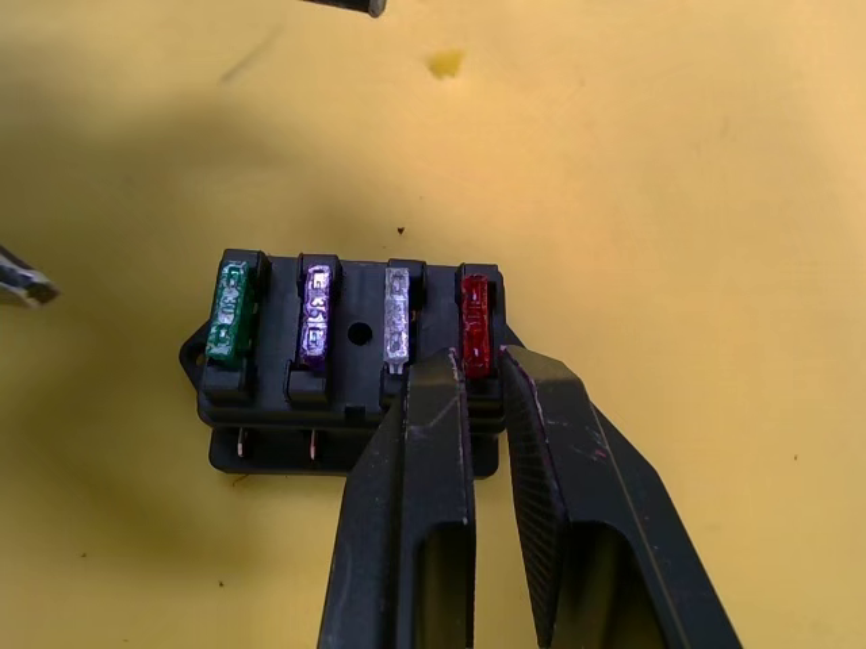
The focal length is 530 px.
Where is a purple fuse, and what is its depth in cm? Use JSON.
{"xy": [317, 291], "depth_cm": 11.0}
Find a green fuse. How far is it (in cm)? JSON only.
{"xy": [226, 348], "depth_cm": 10.3}
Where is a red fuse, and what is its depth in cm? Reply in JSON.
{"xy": [474, 287], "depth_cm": 11.6}
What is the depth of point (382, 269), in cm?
12.2
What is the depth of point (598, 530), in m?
0.060
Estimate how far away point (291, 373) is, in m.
0.107
